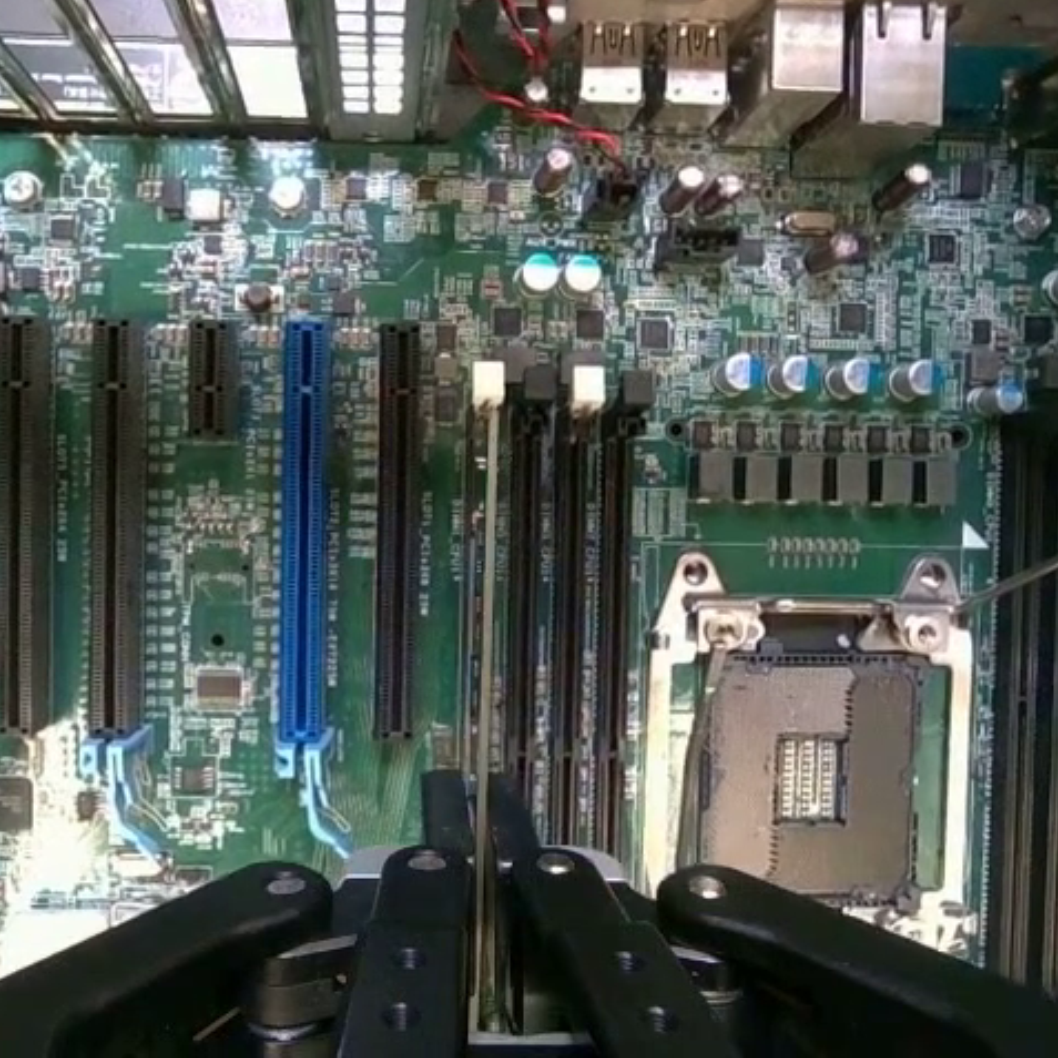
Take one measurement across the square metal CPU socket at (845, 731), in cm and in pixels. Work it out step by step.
Actual size ≈ 7.6 cm
Edges: (645, 725), (969, 735)
Size in the image = sqrt((969 - 645)^2 + (735 - 725)^2) = 324 px
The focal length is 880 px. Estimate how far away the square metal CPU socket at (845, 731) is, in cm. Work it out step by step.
Depth = focal length * actual size / size in the image = 880 * 7.6 / 324 = 20.6 cm
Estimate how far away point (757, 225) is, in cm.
19.7
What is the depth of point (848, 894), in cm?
19.9
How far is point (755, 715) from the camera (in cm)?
19.7
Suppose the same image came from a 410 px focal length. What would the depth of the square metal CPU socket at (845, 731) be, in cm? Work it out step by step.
Depth = focal length * actual size / size in the image = 410 * 7.6 / 324 = 9.6 cm
